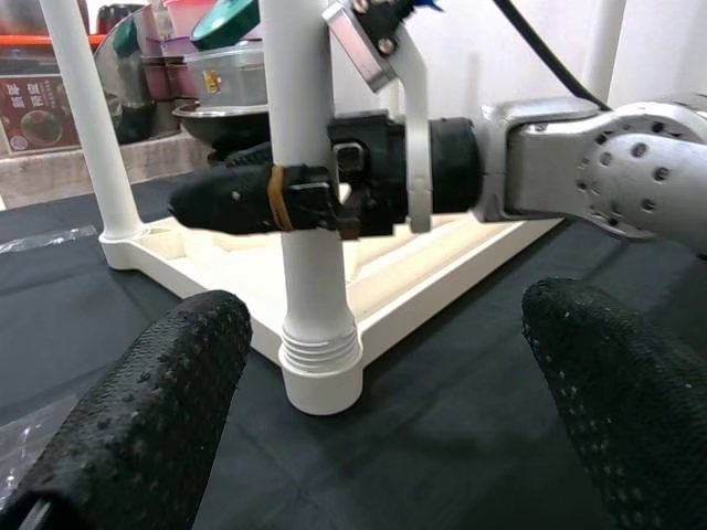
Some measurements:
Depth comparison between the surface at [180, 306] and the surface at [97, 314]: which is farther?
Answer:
The surface at [97, 314].
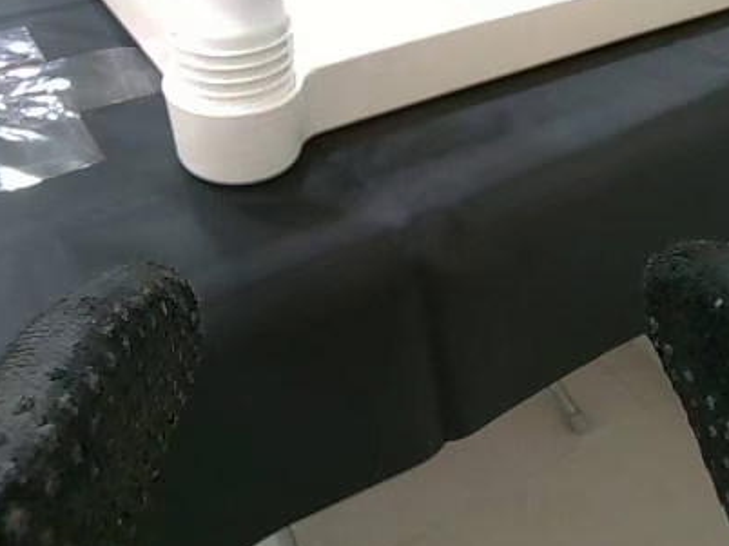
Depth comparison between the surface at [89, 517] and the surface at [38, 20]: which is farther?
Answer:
The surface at [38, 20].
